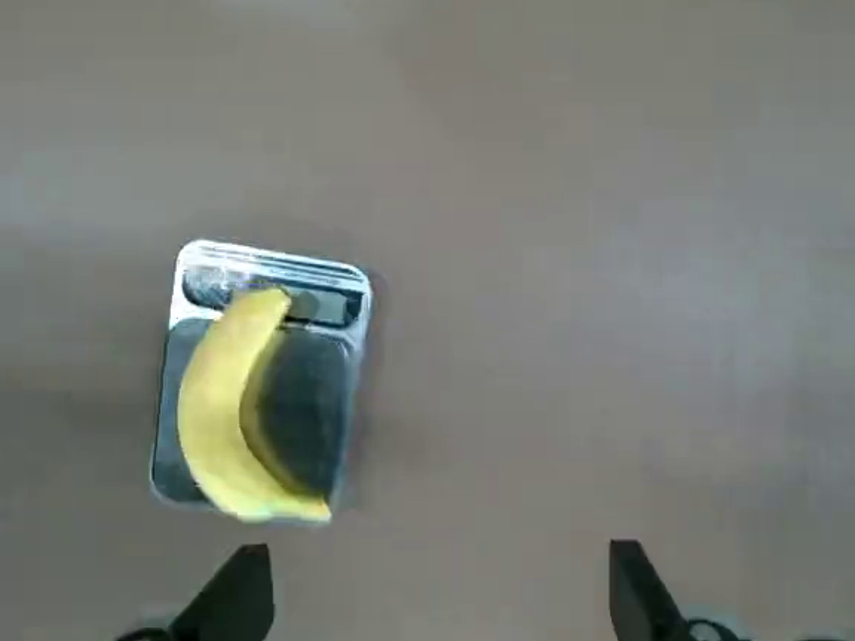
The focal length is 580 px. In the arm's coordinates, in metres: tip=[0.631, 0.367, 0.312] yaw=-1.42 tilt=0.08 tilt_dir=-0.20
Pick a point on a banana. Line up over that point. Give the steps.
Banana: pixel (248, 487)
Going straight down, the gripper lands at: (456, 400)
Offset right in the picture ≈ -0.147 m
Offset up in the picture ≈ -0.054 m
Picture right, in the arm's axes = (cos(yaw), sin(yaw)) = (cos(-1.42), sin(-1.42)) = (0.150, -0.989)
Picture up, in the arm's axes = (-sin(yaw), cos(yaw)) = (0.989, 0.150)
Move = offset right · picture right + offset up · picture up = -0.147 · (0.150, -0.989) + (-0.054) · (0.989, 0.150) = (-0.075, 0.137) m
Goal = tip + move = (0.631, 0.367) + (-0.075, 0.137) = (0.556, 0.504) m
Length of the move = √((-0.075)² + 0.137²) = 0.156 m
Lined up to begin with (within 0.02 m)? 0.156 ≥ 0.02, so no
